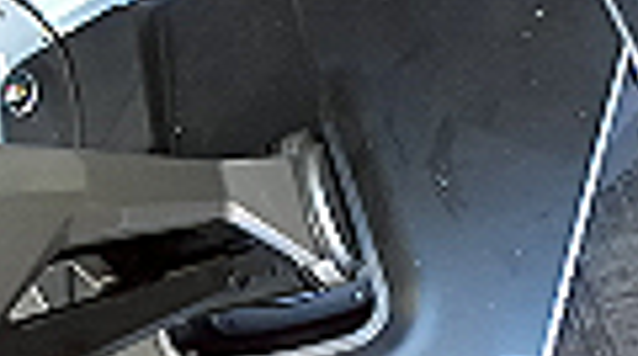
The range from the camera to pixel column 124, row 199 is 7.0 in.
Measured in 3D, the distance from pixel column 66, row 140 to pixel column 124, row 199 is 16.1 in.
Seen from the camera, of pixel column 103, row 130 and pixel column 592, row 140 the further one is pixel column 103, row 130.
From the viewpoint of this photo, pixel column 66, row 140 is 20.4 in away.
Relative to the camera, pixel column 555, row 18 sits at a depth of 15.1 in.
